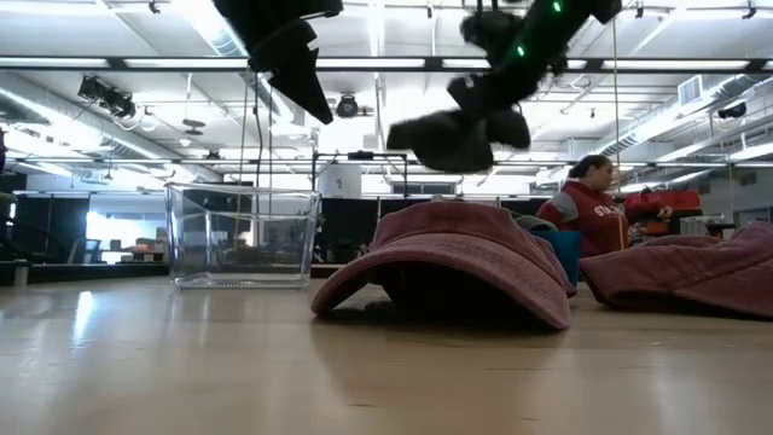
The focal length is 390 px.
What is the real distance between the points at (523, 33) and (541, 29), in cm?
2.2
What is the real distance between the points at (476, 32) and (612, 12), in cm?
13.6
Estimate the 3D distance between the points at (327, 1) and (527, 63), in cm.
22.2
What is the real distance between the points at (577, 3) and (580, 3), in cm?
0.2
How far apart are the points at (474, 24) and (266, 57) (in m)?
0.246
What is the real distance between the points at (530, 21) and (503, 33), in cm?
3.8
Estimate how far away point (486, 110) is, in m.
0.434
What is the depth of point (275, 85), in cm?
38.1
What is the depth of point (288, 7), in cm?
36.9
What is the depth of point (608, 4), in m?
0.361
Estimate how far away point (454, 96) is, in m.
0.447
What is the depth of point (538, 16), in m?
0.397
